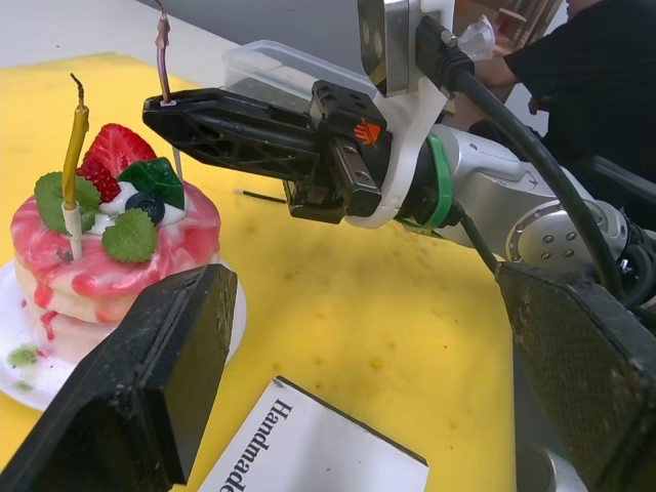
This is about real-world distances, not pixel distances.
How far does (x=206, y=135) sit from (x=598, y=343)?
145 millimetres

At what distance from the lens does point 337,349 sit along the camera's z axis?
9.45 inches

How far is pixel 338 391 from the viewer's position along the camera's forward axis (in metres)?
0.22

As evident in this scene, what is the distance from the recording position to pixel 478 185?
223mm

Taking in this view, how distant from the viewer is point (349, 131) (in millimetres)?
171

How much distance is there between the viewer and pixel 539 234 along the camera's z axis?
228 millimetres

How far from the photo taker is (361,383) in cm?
22.6

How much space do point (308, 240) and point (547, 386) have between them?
24.2 centimetres

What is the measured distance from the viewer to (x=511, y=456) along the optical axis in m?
0.22

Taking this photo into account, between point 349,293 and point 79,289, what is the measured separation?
0.17 meters

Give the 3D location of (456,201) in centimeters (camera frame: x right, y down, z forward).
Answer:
(7.3, -2.6, 23.1)

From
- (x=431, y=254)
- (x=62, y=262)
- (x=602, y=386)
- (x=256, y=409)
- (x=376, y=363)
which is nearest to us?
(x=602, y=386)

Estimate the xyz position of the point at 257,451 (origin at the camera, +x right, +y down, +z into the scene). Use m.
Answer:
(-0.031, 0.088, 0.174)

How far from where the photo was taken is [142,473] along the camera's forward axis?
0.203ft

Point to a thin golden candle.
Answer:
(72,144)

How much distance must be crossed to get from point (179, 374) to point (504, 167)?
211 millimetres

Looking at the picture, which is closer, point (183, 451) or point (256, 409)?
point (183, 451)
